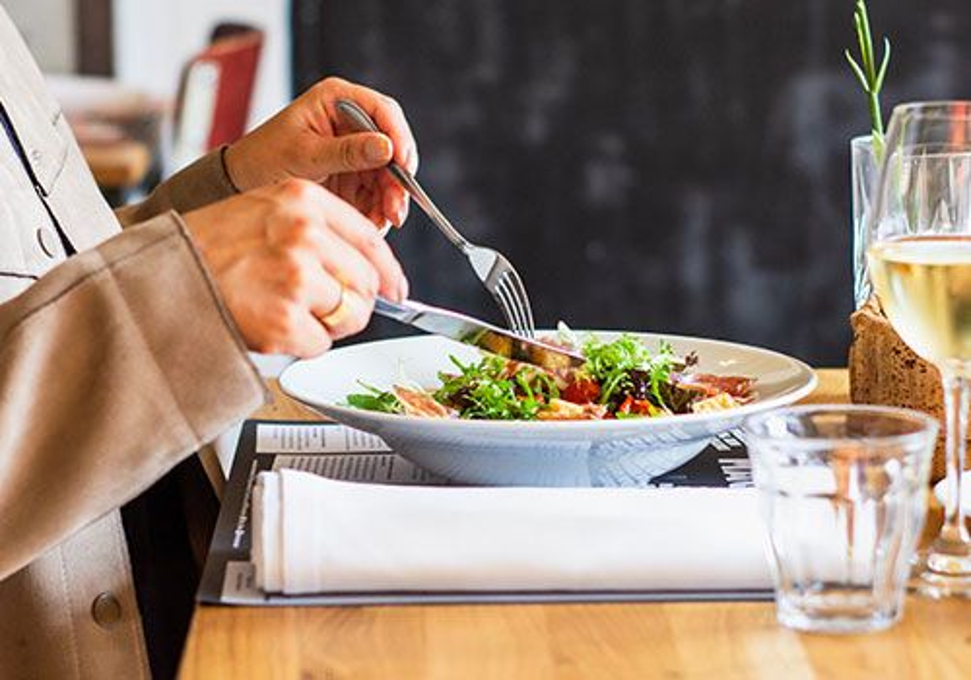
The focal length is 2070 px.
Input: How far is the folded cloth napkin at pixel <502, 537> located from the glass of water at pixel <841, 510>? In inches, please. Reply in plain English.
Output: roughly 5.7 in
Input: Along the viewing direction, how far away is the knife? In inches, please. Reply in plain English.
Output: The depth is 39.0 in.
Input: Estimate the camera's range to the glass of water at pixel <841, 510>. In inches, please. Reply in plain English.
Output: Its depth is about 32.9 in.
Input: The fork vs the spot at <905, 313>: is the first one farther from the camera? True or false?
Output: true
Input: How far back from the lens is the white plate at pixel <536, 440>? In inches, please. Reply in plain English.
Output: That's 37.9 in.
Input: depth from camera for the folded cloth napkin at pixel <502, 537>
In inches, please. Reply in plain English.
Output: The depth is 34.6 in.
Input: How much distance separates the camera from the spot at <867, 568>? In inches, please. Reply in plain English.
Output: It's roughly 32.9 in from the lens.
